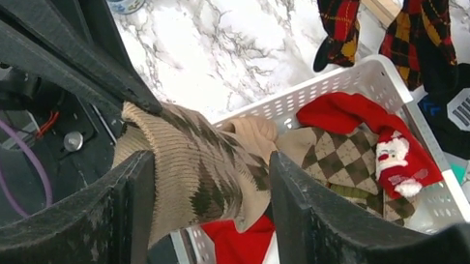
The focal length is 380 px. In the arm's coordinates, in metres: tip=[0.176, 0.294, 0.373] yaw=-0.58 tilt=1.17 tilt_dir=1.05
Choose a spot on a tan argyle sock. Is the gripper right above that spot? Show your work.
Tan argyle sock: pixel (213, 178)
Spot straight below the gripper: (228, 173)
Error right in the image ≈ -0.006 m
Error up in the image ≈ -0.003 m
Image right, in the arm's axes = (cos(yaw), sin(yaw)) = (cos(-0.58), sin(-0.58)) = (0.836, -0.548)
Image up, in the arm's axes = (-sin(yaw), cos(yaw)) = (0.548, 0.836)
Move = error right × image right + error up × image up = -0.006 × (0.836, -0.548) + (-0.003) × (0.548, 0.836) = (-0.007, 0.001) m
New position = tip + move = (0.176, 0.294) + (-0.007, 0.001) = (0.169, 0.295) m
Length of the move = √((-0.007)² + 0.001²) = 0.007 m
Lined up (within 0.02 m)? 0.007 < 0.02, so yes
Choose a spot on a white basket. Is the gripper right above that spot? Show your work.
White basket: pixel (373, 77)
Spot straight below the gripper: (228, 173)
Error right in the image ≈ 0.139 m
Error up in the image ≈ 0.144 m
Image right, in the arm's axes = (cos(yaw), sin(yaw)) = (cos(-0.58), sin(-0.58)) = (0.836, -0.548)
Image up, in the arm's axes = (-sin(yaw), cos(yaw)) = (0.548, 0.836)
Move = error right × image right + error up × image up = 0.139 × (0.836, -0.548) + 0.144 × (0.548, 0.836) = (0.195, 0.044) m
New position = tip + move = (0.176, 0.294) + (0.195, 0.044) = (0.371, 0.338) m
Length of the move = √(0.195² + 0.044²) = 0.200 m
Lined up (within 0.02 m)? 0.200 ≥ 0.02, so no
